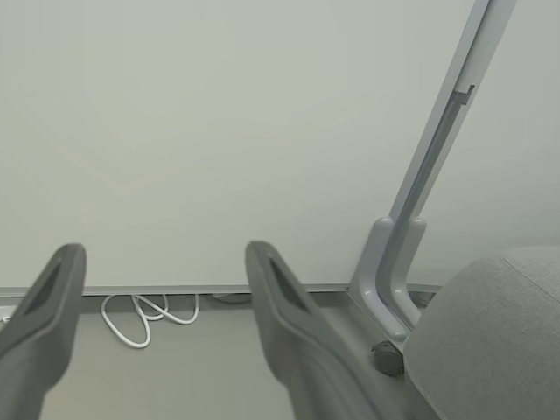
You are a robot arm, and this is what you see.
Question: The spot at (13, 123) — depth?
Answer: 54.6 centimetres.

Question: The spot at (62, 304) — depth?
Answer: 7.8 centimetres.

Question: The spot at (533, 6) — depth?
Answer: 78.7 centimetres.

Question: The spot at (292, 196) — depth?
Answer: 79.2 centimetres.

